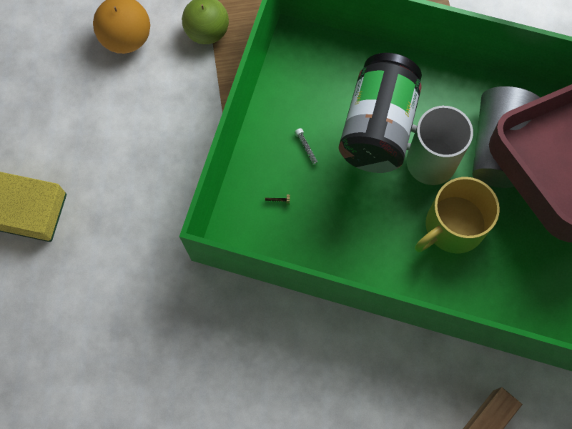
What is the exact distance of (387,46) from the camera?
3.863 ft

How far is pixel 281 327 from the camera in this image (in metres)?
1.062

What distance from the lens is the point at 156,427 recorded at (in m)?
1.026

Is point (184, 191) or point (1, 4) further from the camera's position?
point (1, 4)

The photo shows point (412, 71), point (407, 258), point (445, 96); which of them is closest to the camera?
point (412, 71)

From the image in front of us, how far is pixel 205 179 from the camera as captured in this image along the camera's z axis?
100.1cm

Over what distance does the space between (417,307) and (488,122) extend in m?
0.280

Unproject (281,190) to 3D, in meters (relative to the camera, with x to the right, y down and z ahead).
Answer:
(-0.006, -0.033, 1.113)

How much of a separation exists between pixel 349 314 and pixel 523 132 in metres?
0.327

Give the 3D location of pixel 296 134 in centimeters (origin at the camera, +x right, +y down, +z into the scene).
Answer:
(1.4, -11.2, 112.8)

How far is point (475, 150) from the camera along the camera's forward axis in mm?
1086

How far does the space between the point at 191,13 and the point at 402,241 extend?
0.434 m

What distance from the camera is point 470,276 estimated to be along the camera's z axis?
1.074 m

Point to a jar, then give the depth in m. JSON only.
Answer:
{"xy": [381, 113], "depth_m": 0.966}

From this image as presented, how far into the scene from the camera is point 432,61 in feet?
3.837

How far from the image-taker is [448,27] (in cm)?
109.9

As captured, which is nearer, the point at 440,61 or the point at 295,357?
the point at 295,357

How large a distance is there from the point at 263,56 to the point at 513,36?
345 millimetres
